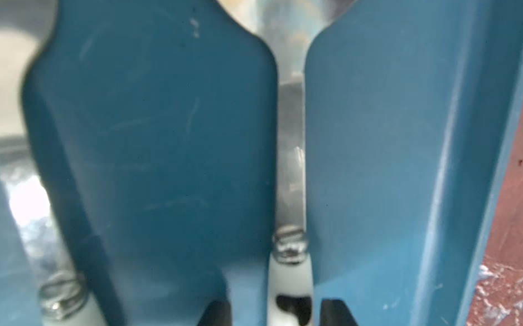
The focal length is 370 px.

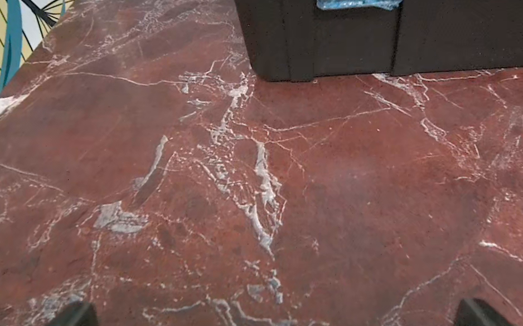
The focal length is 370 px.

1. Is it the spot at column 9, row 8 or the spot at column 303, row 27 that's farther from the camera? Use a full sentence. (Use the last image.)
Between the spot at column 9, row 8 and the spot at column 303, row 27, the object deeper in the scene is the spot at column 9, row 8.
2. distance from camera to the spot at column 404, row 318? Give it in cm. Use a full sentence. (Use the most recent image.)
The spot at column 404, row 318 lies at roughly 17.2 cm from the camera.
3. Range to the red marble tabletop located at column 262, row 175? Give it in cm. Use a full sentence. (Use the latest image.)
From the lens, the red marble tabletop located at column 262, row 175 is about 22.2 cm away.
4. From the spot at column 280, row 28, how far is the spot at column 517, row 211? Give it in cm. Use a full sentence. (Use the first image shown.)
The spot at column 280, row 28 and the spot at column 517, row 211 sit about 10.6 cm from each other.
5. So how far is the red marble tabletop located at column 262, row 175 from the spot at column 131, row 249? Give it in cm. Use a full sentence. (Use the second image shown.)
A string stretched from the red marble tabletop located at column 262, row 175 to the spot at column 131, row 249 would measure 7.8 cm.
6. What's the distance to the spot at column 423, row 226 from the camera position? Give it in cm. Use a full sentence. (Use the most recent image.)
The image puts the spot at column 423, row 226 at a depth of 19.3 cm.
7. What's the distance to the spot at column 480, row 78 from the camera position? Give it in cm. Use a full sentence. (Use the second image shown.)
The spot at column 480, row 78 sits 24.1 cm from the camera.
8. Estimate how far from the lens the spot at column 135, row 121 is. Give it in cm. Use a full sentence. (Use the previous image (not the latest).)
Seen from the camera, the spot at column 135, row 121 lies at a depth of 7.4 cm.
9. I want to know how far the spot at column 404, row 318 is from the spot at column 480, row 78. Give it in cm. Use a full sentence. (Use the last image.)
distance from the spot at column 404, row 318 to the spot at column 480, row 78 is roughly 15.8 cm
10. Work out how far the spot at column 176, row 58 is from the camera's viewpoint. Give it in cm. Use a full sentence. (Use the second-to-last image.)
The spot at column 176, row 58 has a depth from the camera of 7.0 cm.
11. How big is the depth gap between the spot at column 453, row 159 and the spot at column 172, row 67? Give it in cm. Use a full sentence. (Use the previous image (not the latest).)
The distance from the camera to the spot at column 453, row 159 exceeds that to the spot at column 172, row 67 by 2.8 cm.
